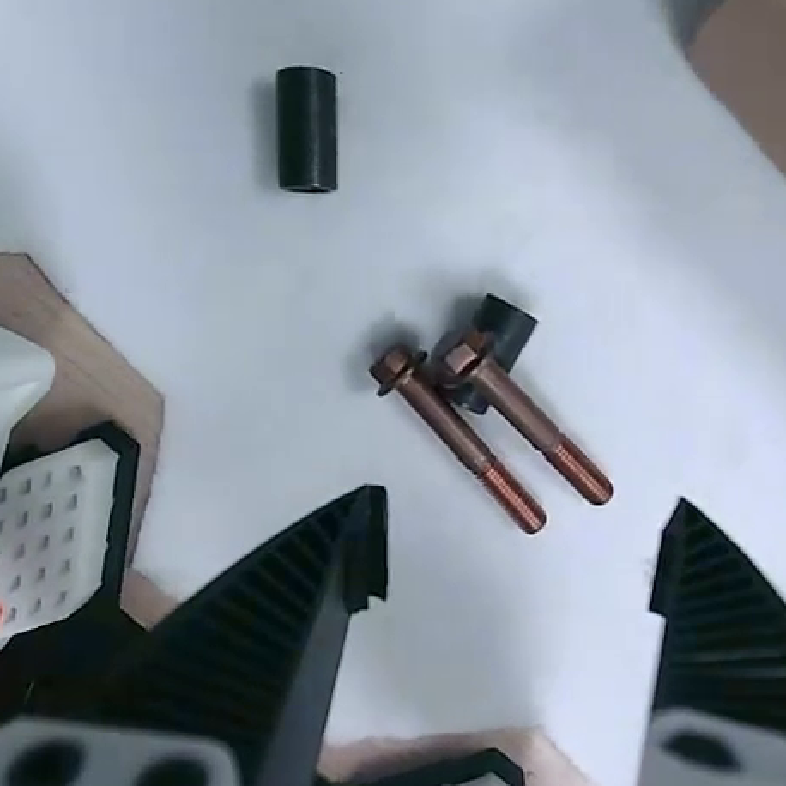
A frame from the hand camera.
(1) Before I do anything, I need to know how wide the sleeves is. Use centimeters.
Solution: 1.7 cm.
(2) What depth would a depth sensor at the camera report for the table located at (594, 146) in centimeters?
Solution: 22.5 cm.
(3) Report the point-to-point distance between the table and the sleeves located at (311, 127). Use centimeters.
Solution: 8.1 cm.
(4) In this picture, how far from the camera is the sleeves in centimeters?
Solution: 21.8 cm.
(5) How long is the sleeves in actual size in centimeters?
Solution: 3.4 cm.
